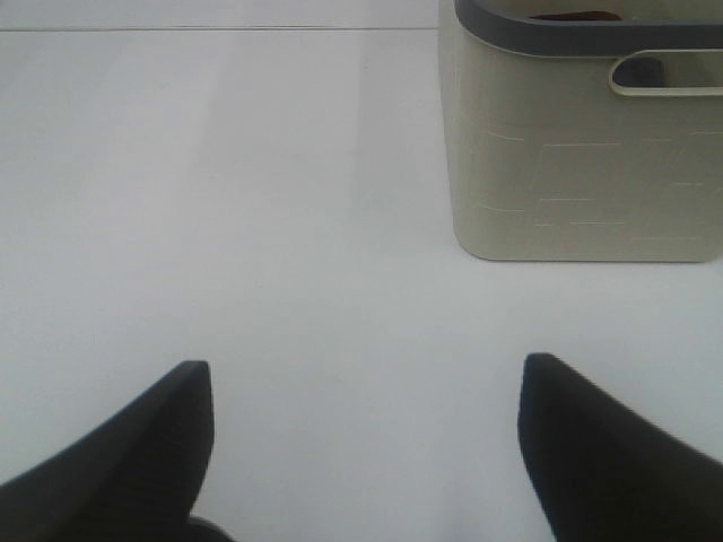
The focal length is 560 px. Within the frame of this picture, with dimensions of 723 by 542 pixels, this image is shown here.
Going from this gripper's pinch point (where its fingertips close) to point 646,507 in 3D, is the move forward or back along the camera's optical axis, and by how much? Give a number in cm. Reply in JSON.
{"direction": "back", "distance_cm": 4.6}

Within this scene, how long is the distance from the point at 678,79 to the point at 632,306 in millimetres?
246

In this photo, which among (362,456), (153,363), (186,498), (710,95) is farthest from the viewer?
(153,363)

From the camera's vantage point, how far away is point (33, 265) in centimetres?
46.2

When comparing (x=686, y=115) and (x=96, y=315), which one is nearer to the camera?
(x=686, y=115)

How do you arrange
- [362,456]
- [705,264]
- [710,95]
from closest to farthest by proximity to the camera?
[710,95]
[362,456]
[705,264]

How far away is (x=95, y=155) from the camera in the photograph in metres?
0.55

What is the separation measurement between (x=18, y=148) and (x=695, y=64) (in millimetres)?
625

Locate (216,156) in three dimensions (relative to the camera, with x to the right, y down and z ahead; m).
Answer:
(-0.140, -0.092, 0.547)

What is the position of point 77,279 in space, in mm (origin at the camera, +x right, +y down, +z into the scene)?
(-226, 22, 453)

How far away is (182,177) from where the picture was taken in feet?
1.73

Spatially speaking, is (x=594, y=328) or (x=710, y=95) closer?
(x=710, y=95)

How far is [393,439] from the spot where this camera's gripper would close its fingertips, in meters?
0.26

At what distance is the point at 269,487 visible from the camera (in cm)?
34.6

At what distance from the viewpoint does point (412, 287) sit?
1.444 ft

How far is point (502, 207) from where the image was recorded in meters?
0.40

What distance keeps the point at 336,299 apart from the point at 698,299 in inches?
10.71

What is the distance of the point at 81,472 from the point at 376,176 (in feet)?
1.51

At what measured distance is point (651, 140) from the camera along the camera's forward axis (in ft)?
1.11

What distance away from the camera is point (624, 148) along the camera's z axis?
0.35 metres

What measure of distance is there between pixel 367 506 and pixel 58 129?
48.1 cm

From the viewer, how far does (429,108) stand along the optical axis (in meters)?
0.59

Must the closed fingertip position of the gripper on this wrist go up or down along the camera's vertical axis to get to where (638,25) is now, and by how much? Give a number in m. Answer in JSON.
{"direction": "up", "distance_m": 0.143}

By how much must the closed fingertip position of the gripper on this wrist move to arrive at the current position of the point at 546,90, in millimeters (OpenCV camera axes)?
(102, -120, 195)

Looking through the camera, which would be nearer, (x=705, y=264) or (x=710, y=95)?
(x=710, y=95)

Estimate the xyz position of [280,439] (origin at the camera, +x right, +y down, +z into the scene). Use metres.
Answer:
(-0.052, 0.121, 0.365)

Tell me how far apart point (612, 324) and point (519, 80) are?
0.20 metres
